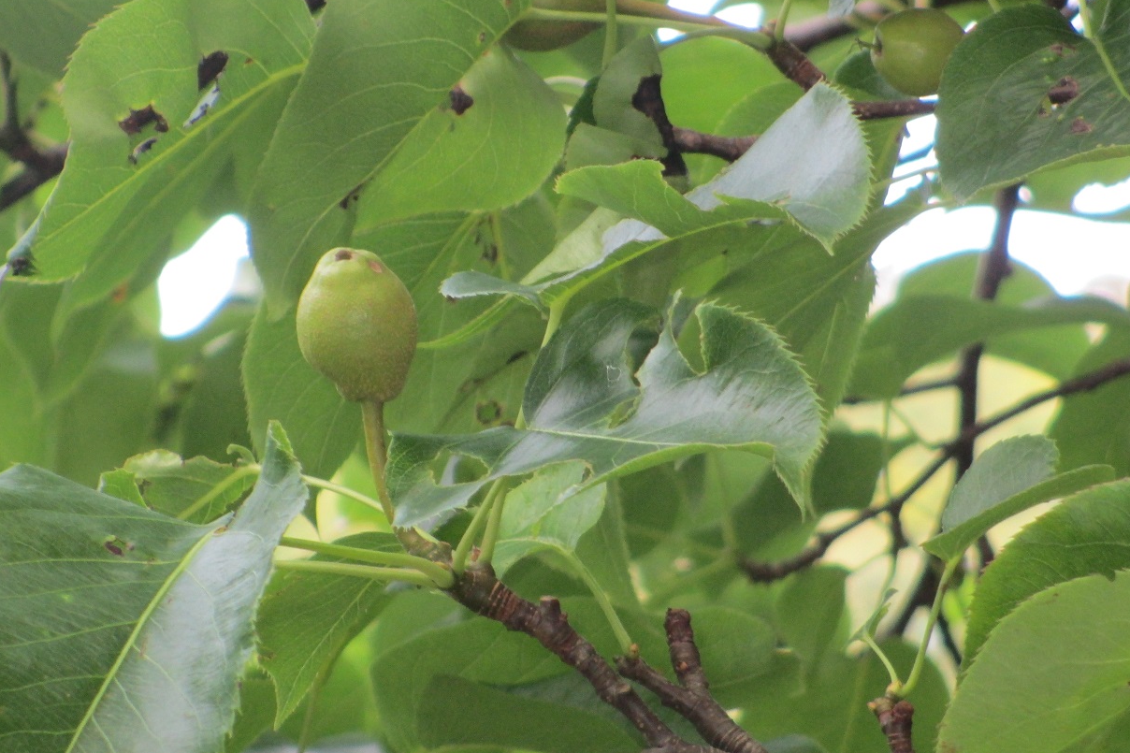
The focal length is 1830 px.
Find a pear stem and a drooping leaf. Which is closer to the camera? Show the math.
Pear stem: pixel (376, 451), depth ≈ 34.8 cm
Drooping leaf: pixel (632, 411), depth ≈ 30.5 cm
Depths: 30.5 < 34.8
Closer to the camera: drooping leaf
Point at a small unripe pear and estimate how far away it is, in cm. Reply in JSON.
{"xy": [357, 325], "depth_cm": 33.3}
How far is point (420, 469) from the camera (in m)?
0.314
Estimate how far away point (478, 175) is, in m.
0.382
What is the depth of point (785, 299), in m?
0.364
